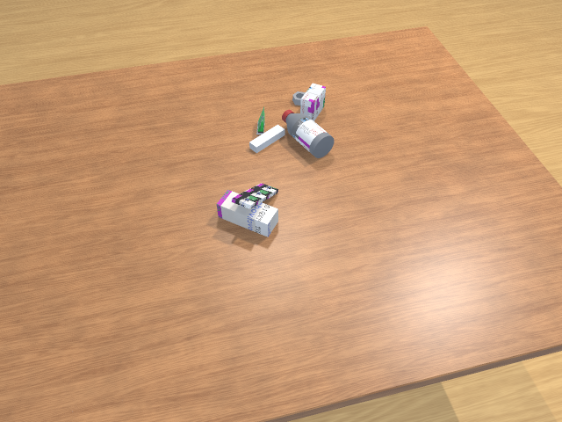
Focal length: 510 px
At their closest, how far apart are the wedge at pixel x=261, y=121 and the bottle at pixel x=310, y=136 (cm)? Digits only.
4.1
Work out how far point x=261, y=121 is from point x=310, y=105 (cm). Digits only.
12.1
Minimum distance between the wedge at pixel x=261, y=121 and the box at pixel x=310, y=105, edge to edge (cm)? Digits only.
8.5
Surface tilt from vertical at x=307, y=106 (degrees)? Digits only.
0
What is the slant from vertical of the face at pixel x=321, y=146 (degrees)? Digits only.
1
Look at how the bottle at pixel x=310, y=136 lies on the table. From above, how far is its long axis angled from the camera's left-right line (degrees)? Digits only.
54
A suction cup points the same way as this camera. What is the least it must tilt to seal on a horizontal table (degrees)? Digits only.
41
